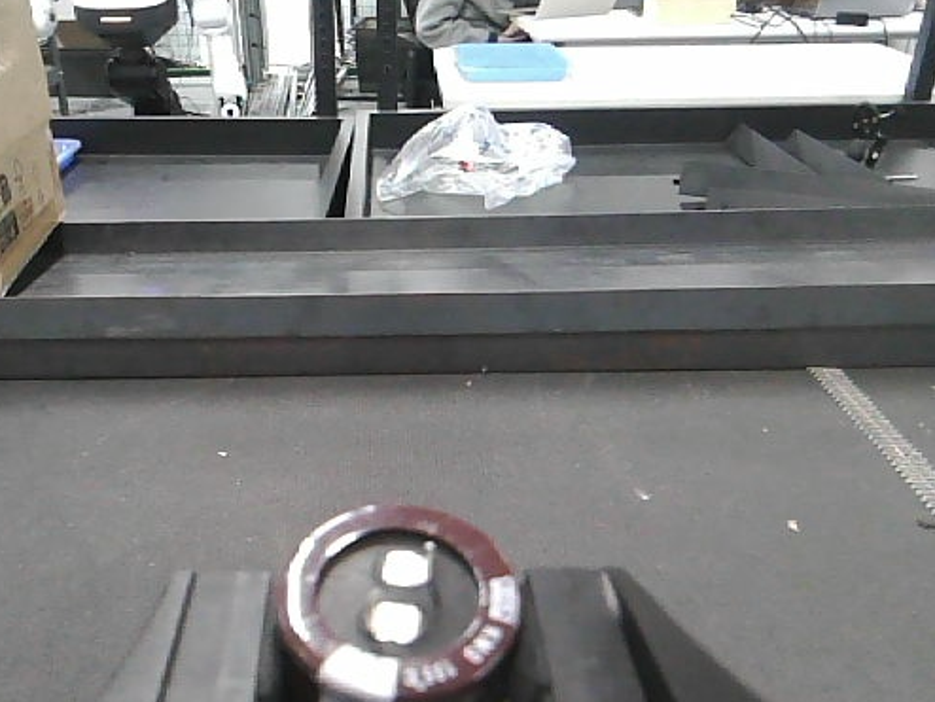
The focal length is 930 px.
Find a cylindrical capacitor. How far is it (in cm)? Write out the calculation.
Position in the image: (394, 598)
Endpoints: (290, 686), (504, 686)
Size in pixels = 504 − 290 = 214 px
Physical size ≈ 2.3 cm
Distance from the camera = focal length × physical size / size in pixels = 930 × 2.3 / 214 = 10.0 cm
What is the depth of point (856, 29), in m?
2.346
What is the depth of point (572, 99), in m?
1.816
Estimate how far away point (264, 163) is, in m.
1.620
